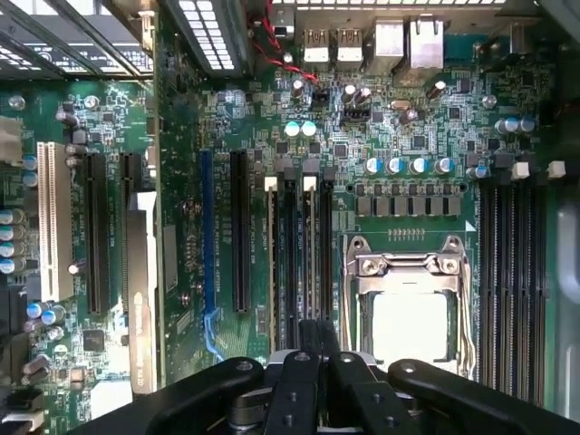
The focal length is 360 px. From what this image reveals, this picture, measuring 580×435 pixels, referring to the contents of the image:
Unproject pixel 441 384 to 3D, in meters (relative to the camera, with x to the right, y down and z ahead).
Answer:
(0.041, 0.044, 0.094)

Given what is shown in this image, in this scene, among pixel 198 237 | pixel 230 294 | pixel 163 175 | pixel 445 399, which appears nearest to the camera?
pixel 445 399

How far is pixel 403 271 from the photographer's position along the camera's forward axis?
0.668 ft

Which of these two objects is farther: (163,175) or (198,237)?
(198,237)

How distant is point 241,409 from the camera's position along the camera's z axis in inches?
3.76

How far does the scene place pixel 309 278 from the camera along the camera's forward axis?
0.204m

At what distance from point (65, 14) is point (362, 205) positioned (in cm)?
16.0

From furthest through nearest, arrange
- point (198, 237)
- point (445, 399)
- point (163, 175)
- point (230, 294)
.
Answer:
point (230, 294) > point (198, 237) > point (163, 175) > point (445, 399)

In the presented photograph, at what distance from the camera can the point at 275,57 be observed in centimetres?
19.4

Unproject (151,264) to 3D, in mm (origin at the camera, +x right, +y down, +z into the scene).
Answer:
(-53, 16, 136)

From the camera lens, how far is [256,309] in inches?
8.16

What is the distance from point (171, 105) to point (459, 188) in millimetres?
162

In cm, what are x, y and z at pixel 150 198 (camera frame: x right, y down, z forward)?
(-5.4, -0.9, 13.9)

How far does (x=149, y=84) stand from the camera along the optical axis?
203 mm

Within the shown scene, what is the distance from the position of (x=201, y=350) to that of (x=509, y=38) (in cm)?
23.2

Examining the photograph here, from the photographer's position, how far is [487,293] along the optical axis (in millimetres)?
207

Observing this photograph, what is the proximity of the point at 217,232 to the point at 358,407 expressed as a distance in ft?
0.464

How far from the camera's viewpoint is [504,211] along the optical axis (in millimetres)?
206

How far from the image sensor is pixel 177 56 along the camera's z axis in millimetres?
153

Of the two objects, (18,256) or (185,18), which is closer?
(185,18)

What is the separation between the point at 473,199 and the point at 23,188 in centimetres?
25.9

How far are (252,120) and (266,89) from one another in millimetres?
19

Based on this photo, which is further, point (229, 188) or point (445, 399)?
point (229, 188)
